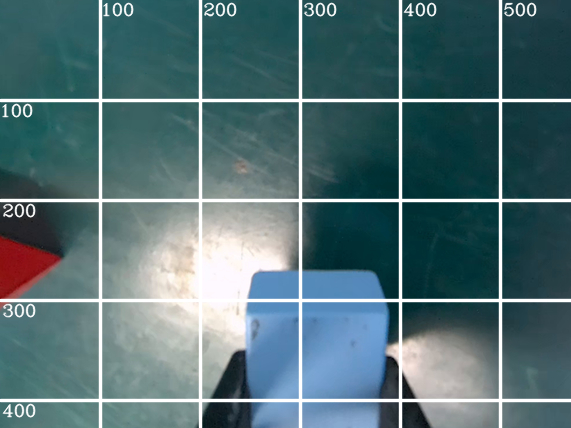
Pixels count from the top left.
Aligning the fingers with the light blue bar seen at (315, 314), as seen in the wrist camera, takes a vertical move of 3cm up.
